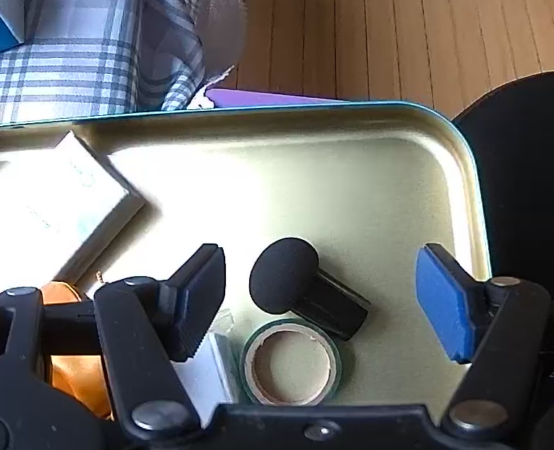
**Question:** From the camera, how far is the spot at pixel 252,304? A rough figure will do. Use a full sentence.
**Answer:** The distance between the lens and the spot at pixel 252,304 is 26 centimetres.

**Question:** Where along the depth axis is the spot at pixel 357,241, counting from the camera? A rough figure will do. Use a full sentence.
**Answer:** The photo places the spot at pixel 357,241 at a depth of 27 centimetres.

**Question:** Compute the depth of the spot at pixel 99,117 in camera coordinates. A rough figure will do. Use a full sentence.
**Answer:** Judging by eye, the spot at pixel 99,117 is 26 centimetres from the camera.

**Question:** What's the z-distance of the spot at pixel 331,174 from the camera? A rough figure will do. Use a full sentence.
**Answer:** Judging by eye, the spot at pixel 331,174 is 27 centimetres from the camera.

**Question:** I'd like the distance from the camera to the spot at pixel 502,251. A rough figure will do. Use a full sentence.
**Answer:** From the viewpoint of this photo, the spot at pixel 502,251 is 39 centimetres away.

**Question:** How far from the camera would you say the spot at pixel 43,74 is? A rough figure will do. Tell me briefly.
**Answer:** The depth of the spot at pixel 43,74 is 31 centimetres.

